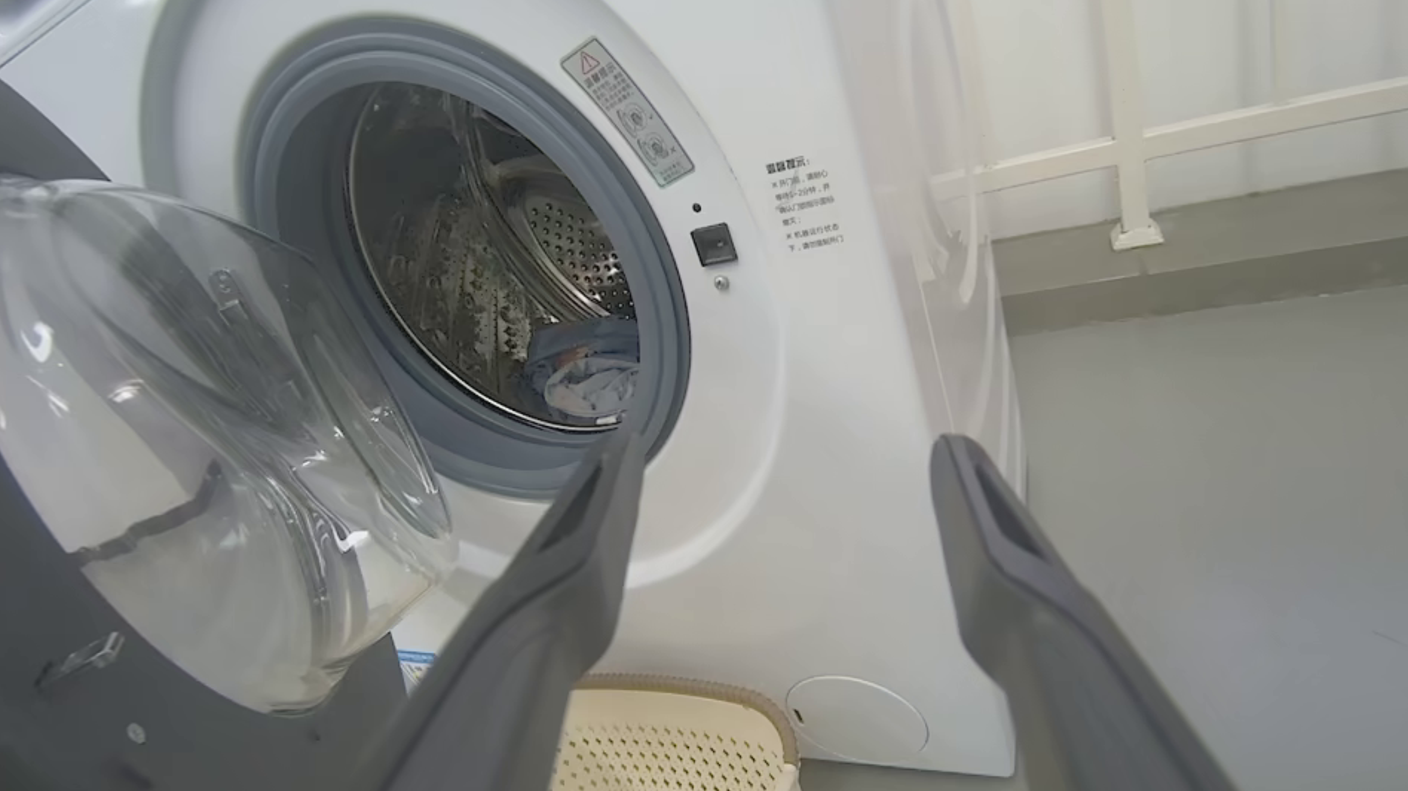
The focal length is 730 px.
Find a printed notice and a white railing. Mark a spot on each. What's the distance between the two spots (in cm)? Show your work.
Printed notice: at (591, 64), depth ≈ 37.7 cm
White railing: at (1132, 146), depth ≈ 113.7 cm
Difference in the image plane ≈ 70.9 cm
Depth difference = 113.7 - 37.7 = 76.0 cm
Distance = √(difference in the image plane² + depth difference²) = √(70.9² + 76.0²) = 103.9 cm
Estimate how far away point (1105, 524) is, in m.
0.778
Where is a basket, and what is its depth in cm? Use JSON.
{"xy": [678, 765], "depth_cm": 61.4}
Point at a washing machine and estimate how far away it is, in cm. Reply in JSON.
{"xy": [519, 45], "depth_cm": 38.4}
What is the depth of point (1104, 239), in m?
1.232
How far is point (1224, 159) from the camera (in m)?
1.177
